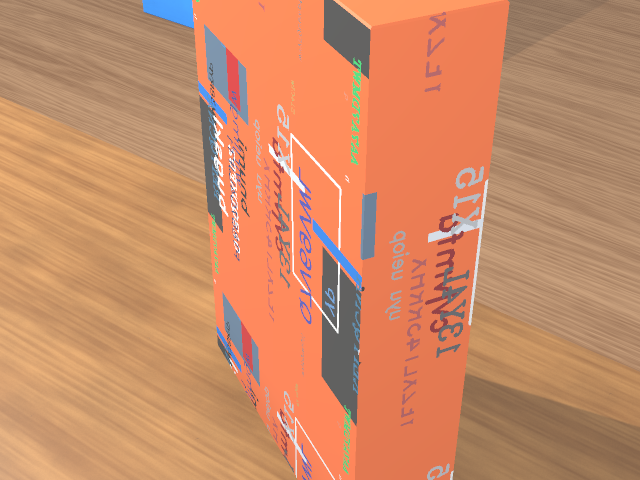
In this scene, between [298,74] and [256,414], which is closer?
[298,74]

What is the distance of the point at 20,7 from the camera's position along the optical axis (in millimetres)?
2773

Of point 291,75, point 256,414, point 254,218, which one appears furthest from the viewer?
point 256,414

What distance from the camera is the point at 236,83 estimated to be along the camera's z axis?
0.476 metres

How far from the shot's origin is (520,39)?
261.5 cm

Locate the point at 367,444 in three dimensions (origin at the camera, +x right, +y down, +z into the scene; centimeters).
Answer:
(2.2, 9.3, 45.5)

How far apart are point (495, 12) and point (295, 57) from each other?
0.086 m

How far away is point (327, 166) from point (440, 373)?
0.115m

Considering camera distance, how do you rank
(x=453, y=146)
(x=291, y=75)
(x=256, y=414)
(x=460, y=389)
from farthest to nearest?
1. (x=256, y=414)
2. (x=460, y=389)
3. (x=291, y=75)
4. (x=453, y=146)

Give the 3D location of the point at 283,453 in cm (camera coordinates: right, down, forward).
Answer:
(-2.1, 12.0, 56.5)

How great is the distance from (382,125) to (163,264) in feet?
1.254

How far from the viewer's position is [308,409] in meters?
0.502

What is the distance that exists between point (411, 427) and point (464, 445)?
0.403 ft

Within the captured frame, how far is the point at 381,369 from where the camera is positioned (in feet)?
1.415

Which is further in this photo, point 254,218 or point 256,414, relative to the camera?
point 256,414

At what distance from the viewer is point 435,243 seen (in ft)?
1.325

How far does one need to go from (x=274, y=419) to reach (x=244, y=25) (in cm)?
22.9

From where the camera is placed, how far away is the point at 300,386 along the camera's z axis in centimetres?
50.5

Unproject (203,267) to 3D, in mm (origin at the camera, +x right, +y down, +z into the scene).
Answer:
(-82, 19, 710)

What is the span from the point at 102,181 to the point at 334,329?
0.413 meters

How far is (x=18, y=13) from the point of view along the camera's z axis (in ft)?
8.988

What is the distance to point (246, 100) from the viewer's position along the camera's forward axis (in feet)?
1.539

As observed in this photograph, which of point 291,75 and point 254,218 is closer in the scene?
point 291,75
